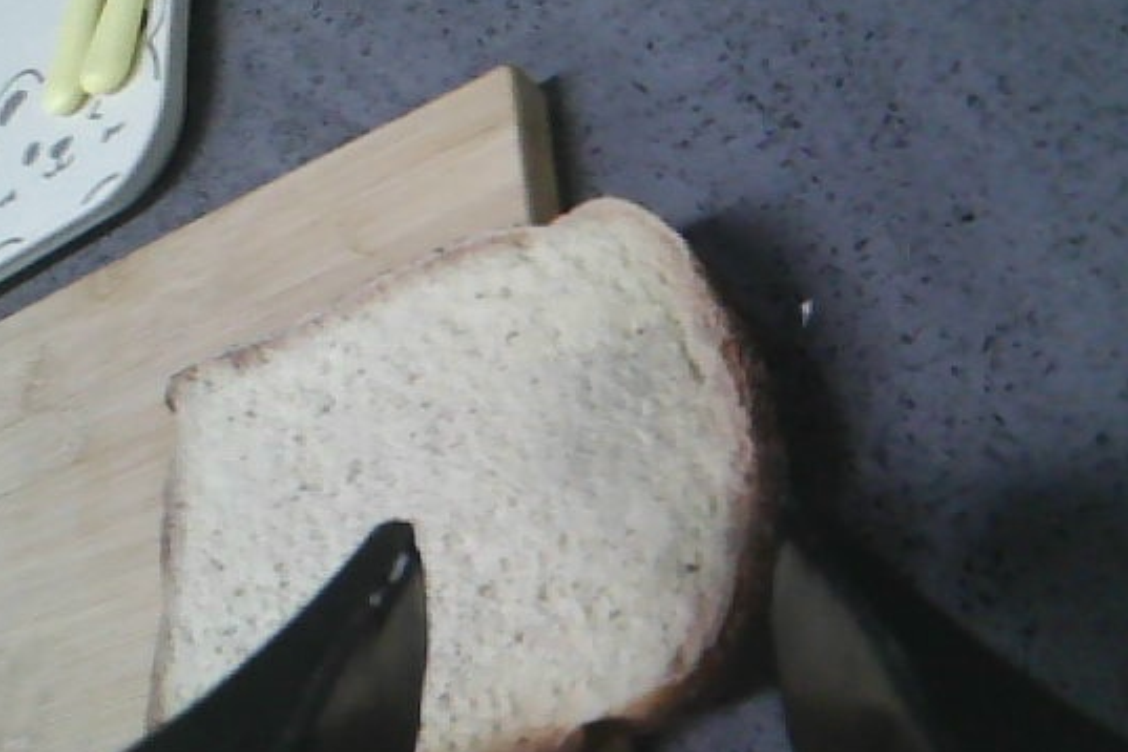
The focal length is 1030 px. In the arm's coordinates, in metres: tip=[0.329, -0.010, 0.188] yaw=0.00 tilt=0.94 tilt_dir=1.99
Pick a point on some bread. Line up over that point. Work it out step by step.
Bread: at (538, 395)
Where the gripper would land: (845, 671)
Error right in the picture ~ -0.042 m
Error up in the picture ~ 0.049 m
Picture right, in the arm's axes = (cos(yaw), sin(yaw)) = (cos(0.00), sin(0.00)) = (1.000, 0.000)
Picture up, in the arm's axes = (-sin(yaw), cos(yaw)) = (0.000, 1.000)
Move = error right * picture right + error up * picture up = -0.042 * (1.000, 0.000) + 0.049 * (0.000, 1.000) = (-0.042, 0.049) m
New position = tip + move = (0.329, -0.010) + (-0.042, 0.049) = (0.287, 0.039) m
Length of the move = sqrt((-0.042)**2 + 0.049**2) = 0.065 m
Already lined up (within 0.02 m)? 0.065 >= 0.02, so no
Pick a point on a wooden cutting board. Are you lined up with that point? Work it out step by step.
Wooden cutting board: at (43, 421)
Where the gripper would land: (845, 671)
Error right in the picture ~ -0.221 m
Error up in the picture ~ 0.086 m
Picture right, in the arm's axes = (cos(yaw), sin(yaw)) = (cos(0.00), sin(0.00)) = (1.000, 0.000)
Picture up, in the arm's axes = (-sin(yaw), cos(yaw)) = (0.000, 1.000)
Move = error right * picture right + error up * picture up = -0.221 * (1.000, 0.000) + 0.086 * (0.000, 1.000) = (-0.221, 0.086) m
New position = tip + move = (0.329, -0.010) + (-0.221, 0.086) = (0.108, 0.076) m
Length of the move = sqrt((-0.221)**2 + 0.086**2) = 0.237 m
Lined up (within 0.02 m)? 0.237 >= 0.02, so no
